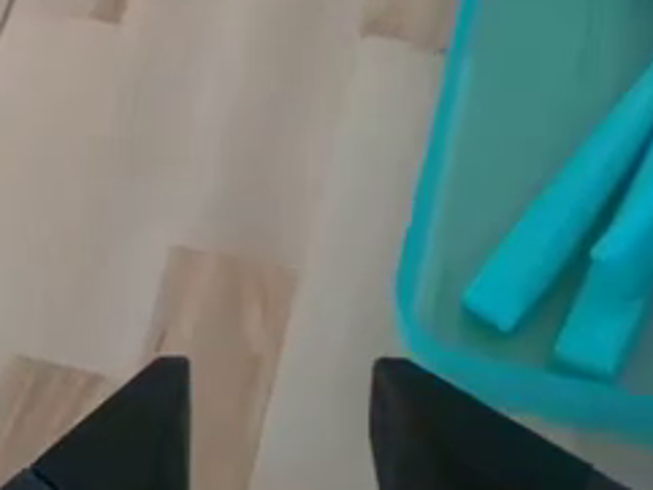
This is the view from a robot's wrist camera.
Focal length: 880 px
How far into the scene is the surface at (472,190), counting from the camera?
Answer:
I'd say 29.8 centimeters.
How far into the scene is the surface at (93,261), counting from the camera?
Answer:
I'd say 28.7 centimeters.
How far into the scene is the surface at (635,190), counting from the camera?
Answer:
I'd say 27.3 centimeters.
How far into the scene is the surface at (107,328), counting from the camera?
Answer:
I'd say 27.9 centimeters.
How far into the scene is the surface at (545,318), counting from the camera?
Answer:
I'd say 28.1 centimeters.
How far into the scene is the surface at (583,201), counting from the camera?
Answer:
I'd say 28.5 centimeters.
